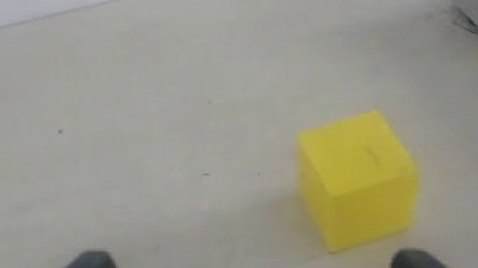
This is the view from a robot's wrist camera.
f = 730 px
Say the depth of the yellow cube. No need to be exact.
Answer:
18 inches.
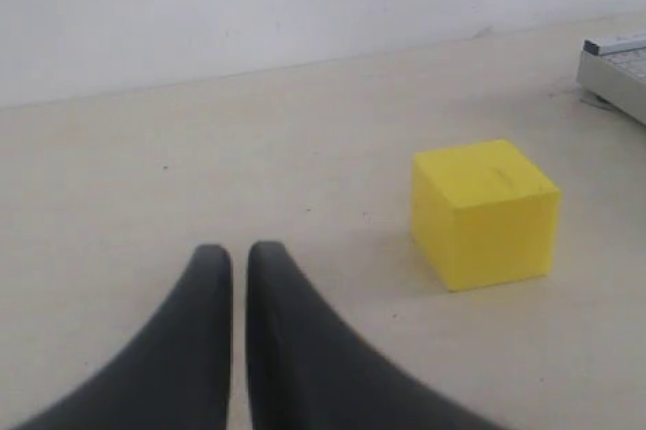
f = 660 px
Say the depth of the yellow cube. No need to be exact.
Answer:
14 inches.
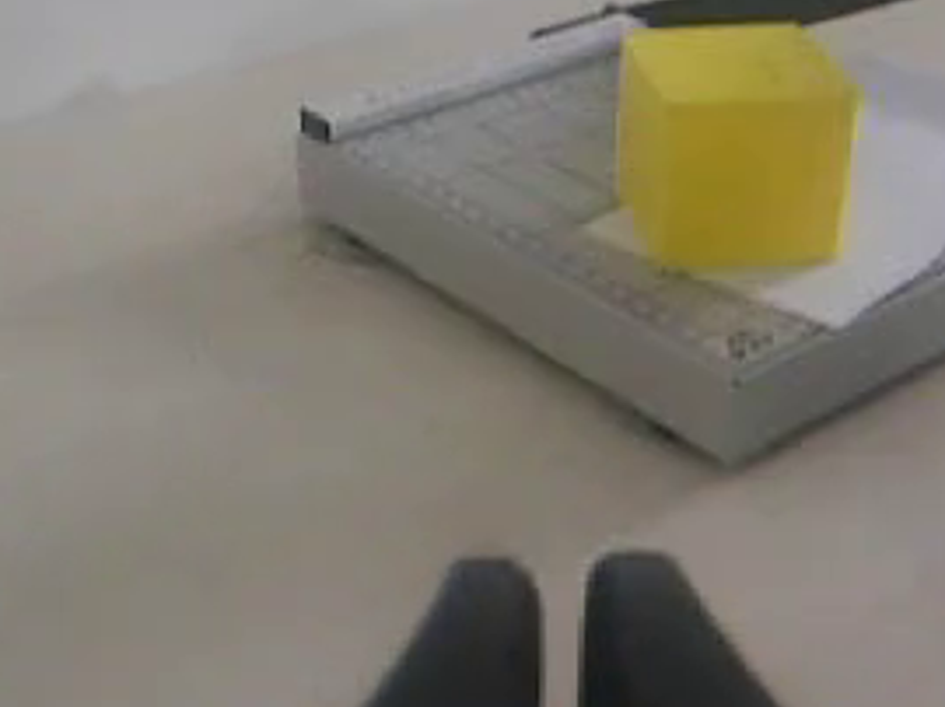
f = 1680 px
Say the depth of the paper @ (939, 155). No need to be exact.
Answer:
24 inches.
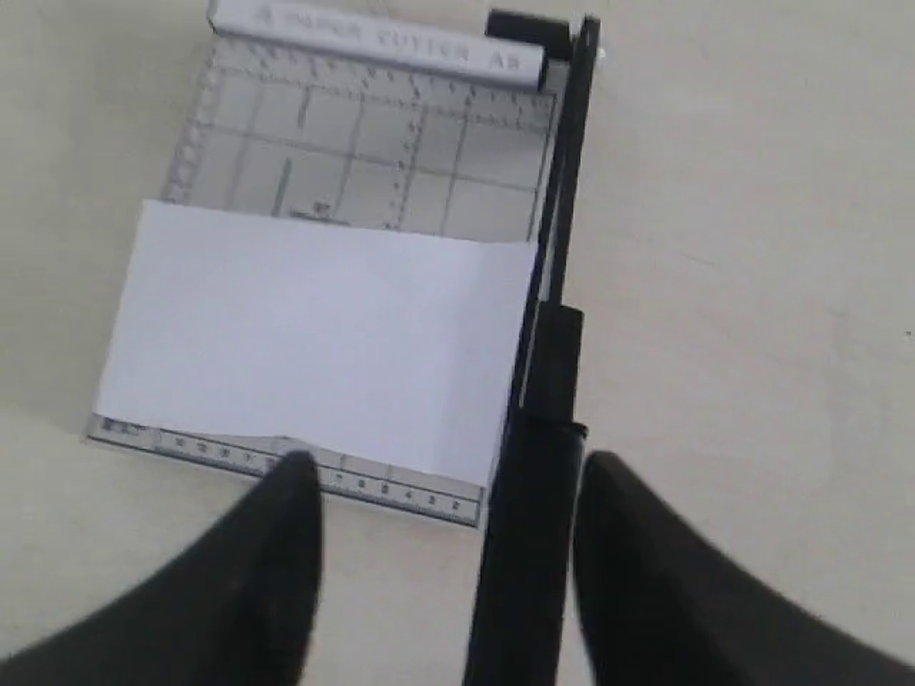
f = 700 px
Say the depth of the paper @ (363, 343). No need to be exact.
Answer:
12 inches.
